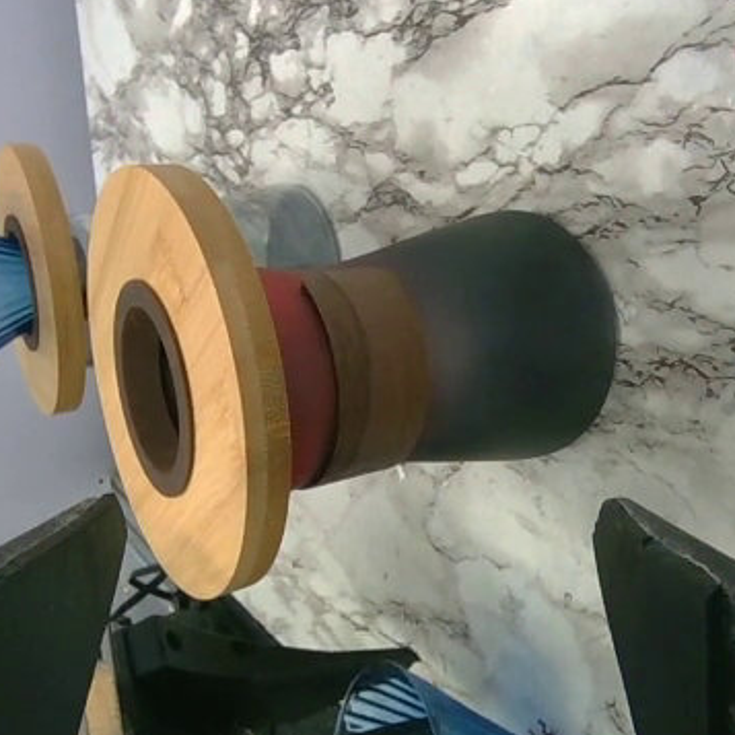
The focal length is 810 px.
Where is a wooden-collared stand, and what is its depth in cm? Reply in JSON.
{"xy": [38, 281], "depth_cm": 33.0}
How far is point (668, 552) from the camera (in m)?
0.111
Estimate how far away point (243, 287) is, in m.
0.179
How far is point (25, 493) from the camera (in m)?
0.829
